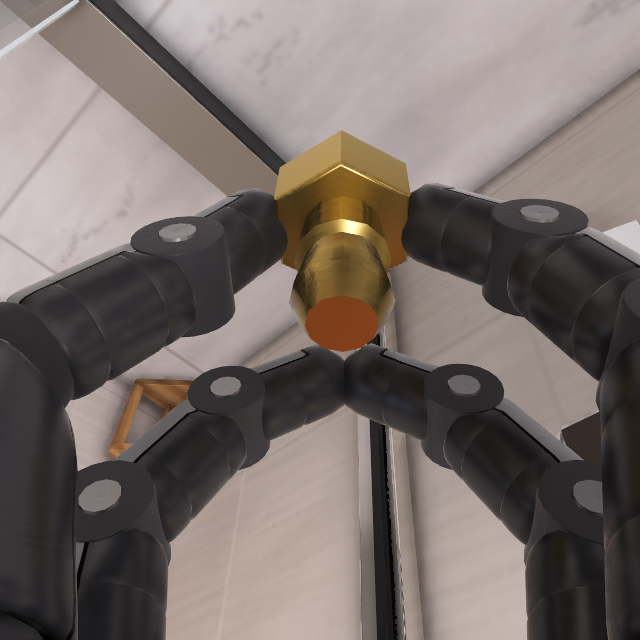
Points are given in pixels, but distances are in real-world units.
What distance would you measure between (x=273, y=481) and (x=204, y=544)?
0.184 meters

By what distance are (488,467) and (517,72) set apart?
104.3 cm

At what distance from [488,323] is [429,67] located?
444 mm

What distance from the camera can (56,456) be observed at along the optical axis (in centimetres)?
6.5

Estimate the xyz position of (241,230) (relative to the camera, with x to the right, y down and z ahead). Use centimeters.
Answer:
(-1.4, -1.6, 11.1)

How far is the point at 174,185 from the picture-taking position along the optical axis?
116.5 cm

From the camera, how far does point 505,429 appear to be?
0.368ft

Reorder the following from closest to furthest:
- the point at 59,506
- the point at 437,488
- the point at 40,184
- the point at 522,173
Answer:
the point at 59,506 → the point at 437,488 → the point at 522,173 → the point at 40,184

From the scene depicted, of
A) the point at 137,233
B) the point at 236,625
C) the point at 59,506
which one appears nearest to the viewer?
the point at 59,506

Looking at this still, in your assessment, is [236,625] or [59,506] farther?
[236,625]

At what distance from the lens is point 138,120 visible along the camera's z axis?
108.5 cm

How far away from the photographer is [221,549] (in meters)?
1.054

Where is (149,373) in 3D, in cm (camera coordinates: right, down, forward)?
(-42.0, 13.2, 149.8)

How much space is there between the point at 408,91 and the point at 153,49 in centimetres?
42.4

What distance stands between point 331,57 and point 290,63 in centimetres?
6.9

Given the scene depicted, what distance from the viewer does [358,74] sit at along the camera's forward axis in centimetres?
102.0

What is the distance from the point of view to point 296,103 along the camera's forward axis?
1055mm

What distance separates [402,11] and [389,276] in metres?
0.458

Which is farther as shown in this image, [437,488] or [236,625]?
[236,625]

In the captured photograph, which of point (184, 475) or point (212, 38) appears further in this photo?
point (212, 38)

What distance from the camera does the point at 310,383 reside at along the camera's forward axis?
131 mm

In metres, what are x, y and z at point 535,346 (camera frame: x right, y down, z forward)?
(0.285, 0.035, 0.802)

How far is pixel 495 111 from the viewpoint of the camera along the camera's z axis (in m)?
1.051
